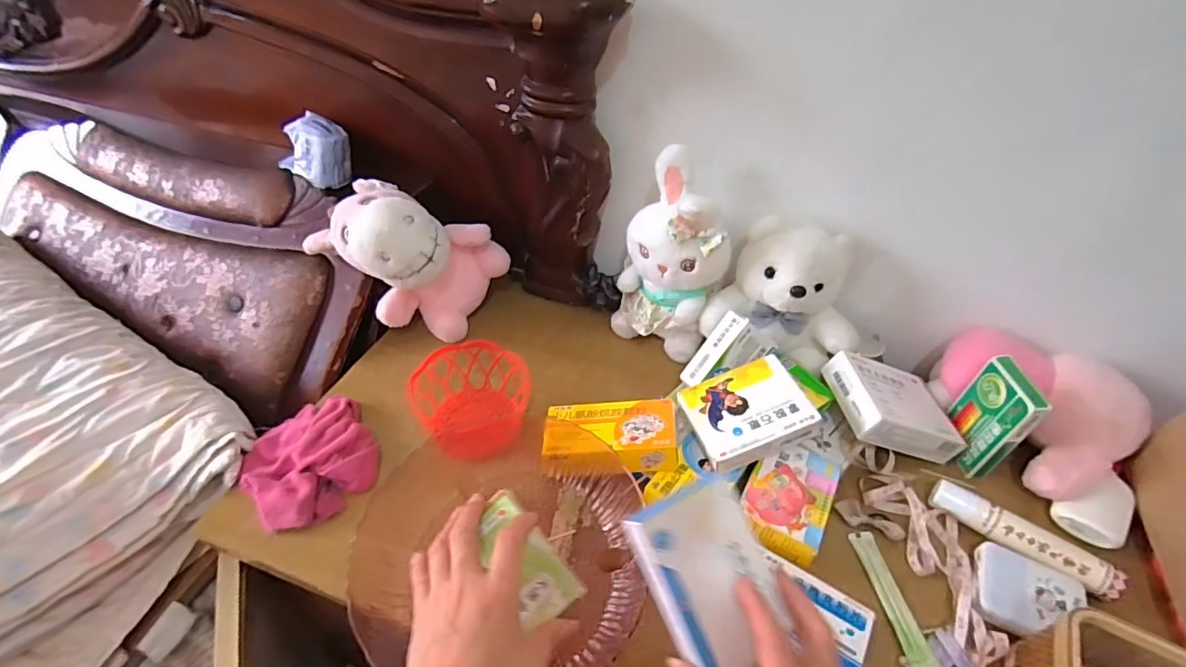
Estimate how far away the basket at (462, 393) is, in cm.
61.8
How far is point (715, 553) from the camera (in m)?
0.355
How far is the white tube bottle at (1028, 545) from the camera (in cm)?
54.3
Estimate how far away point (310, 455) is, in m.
0.561
